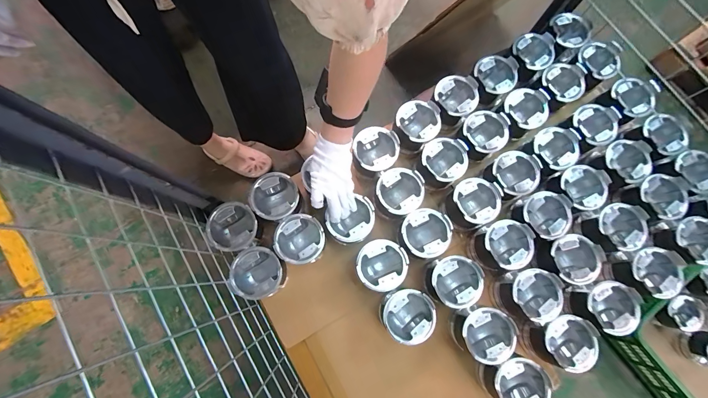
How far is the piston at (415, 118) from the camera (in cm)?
70.1
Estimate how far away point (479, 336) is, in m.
0.570
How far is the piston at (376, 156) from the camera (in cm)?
66.7
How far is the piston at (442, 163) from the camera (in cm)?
67.3
